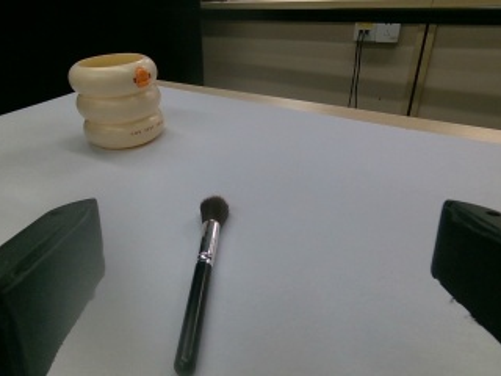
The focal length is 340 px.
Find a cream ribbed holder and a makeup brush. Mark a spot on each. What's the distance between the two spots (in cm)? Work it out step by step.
Cream ribbed holder: at (110, 79), depth ≈ 37.3 cm
Makeup brush: at (215, 207), depth ≈ 28.1 cm
Offset across the image ≈ 18.3 cm
Depth offset = 37.3 - 28.1 = 9.2 cm
Distance = √(offset across the image² + depth offset²) = √(18.3² + 9.2²) = 20.5 cm
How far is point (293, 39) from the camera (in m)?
1.530
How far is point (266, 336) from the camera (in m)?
0.196
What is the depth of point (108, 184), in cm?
35.4
